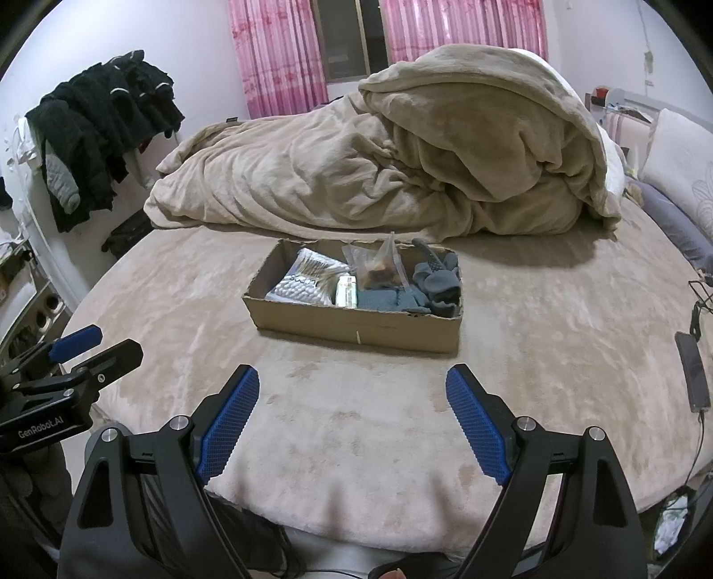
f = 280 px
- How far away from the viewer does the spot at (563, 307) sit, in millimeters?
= 319
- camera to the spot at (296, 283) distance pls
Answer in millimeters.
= 316
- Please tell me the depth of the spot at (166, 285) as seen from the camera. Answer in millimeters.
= 465
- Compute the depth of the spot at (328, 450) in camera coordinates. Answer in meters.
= 0.236
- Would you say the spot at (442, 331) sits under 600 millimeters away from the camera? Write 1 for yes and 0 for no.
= 1
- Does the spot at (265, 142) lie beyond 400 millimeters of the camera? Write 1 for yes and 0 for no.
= 1
